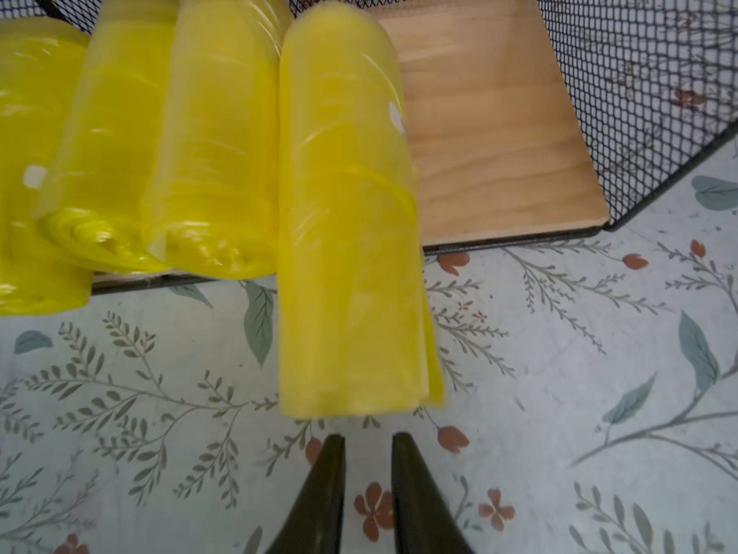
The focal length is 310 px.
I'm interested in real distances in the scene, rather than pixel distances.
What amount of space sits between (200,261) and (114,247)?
39 millimetres

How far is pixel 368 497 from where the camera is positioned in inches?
4.67

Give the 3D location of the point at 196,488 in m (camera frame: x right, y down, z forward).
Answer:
(-0.070, 0.081, 0.128)

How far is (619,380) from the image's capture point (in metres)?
0.12

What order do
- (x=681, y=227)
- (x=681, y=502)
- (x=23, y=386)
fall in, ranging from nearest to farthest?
(x=681, y=502) < (x=681, y=227) < (x=23, y=386)

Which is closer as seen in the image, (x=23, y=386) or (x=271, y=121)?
(x=271, y=121)

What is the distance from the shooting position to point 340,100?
0.10m

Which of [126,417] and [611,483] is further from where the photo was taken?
[126,417]

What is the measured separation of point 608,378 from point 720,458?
0.04 metres

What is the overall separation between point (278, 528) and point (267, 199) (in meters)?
0.12

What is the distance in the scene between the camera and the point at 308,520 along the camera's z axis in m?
0.07

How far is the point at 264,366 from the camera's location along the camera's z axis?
5.53 inches

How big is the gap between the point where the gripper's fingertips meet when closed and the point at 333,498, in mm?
18

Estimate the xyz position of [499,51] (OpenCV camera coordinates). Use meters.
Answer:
(0.070, -0.113, 0.163)

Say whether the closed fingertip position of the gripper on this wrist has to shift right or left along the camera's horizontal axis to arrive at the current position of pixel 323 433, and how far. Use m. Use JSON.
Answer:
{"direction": "left", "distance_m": 0.021}

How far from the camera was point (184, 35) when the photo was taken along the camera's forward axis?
0.429 ft

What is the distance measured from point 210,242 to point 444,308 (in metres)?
0.10

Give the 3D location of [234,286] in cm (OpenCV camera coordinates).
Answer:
(-6.7, 0.5, 15.6)

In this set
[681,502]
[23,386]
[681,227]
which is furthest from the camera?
[23,386]

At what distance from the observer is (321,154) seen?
0.09 m

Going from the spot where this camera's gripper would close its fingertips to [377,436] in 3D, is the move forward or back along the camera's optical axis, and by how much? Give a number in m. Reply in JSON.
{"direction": "forward", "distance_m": 0.029}

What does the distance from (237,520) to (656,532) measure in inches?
5.91

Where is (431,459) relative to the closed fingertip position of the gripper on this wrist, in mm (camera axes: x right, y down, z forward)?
(22, 16, 24)

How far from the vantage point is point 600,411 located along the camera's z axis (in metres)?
0.12

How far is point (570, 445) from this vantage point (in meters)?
0.12

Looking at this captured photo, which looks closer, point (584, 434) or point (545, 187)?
point (584, 434)
